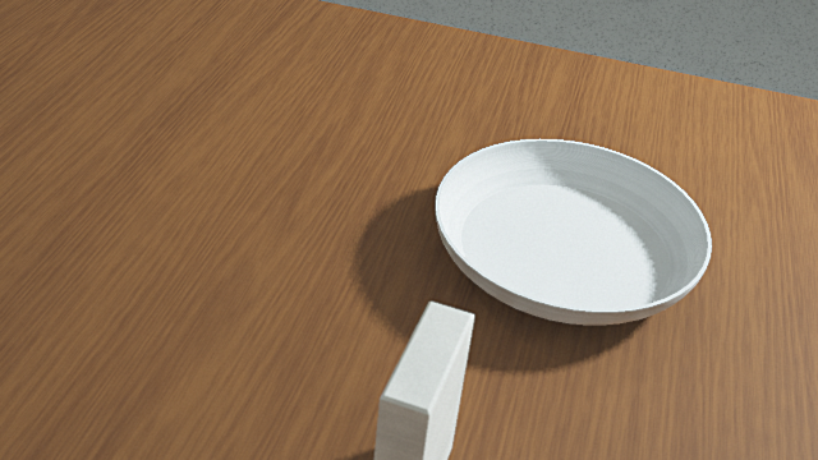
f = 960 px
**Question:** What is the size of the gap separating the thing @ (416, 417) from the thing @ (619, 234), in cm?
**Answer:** 5.2

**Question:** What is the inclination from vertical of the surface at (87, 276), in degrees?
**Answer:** 90

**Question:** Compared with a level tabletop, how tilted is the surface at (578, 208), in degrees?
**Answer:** 0

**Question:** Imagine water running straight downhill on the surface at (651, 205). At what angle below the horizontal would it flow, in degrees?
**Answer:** 45

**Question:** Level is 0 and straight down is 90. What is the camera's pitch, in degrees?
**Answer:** 39

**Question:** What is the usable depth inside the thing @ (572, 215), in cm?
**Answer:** 1.4

